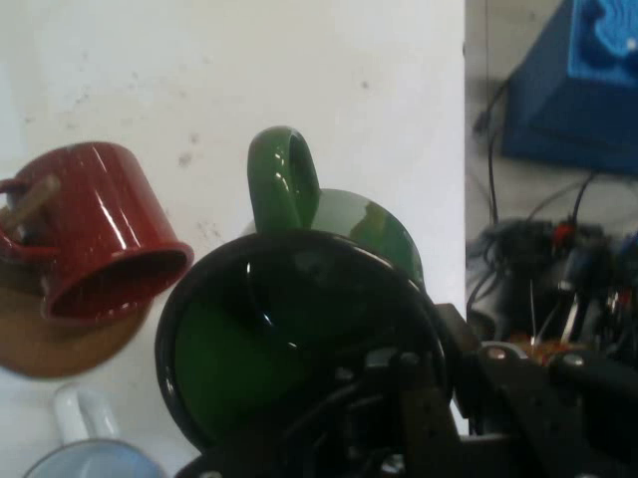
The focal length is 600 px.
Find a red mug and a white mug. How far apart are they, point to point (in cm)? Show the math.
Red mug: pixel (105, 246), depth ≈ 36.4 cm
White mug: pixel (94, 452), depth ≈ 37.0 cm
Offset in the image plane ≈ 12.6 cm
Depth offset = 37.0 - 36.4 = 0.6 cm
Distance = sqrt(offset in the image plane^2 + depth offset^2) = sqrt(12.6^2 + 0.6^2) = 12.6 cm
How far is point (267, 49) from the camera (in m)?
0.55
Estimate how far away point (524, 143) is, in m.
1.10
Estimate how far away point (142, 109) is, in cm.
53.1
